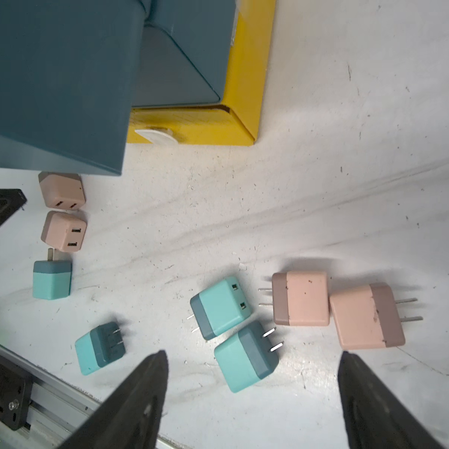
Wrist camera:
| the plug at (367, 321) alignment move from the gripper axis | right by 0.09 m, then down by 0.06 m |
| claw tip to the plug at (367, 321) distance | 0.13 m |
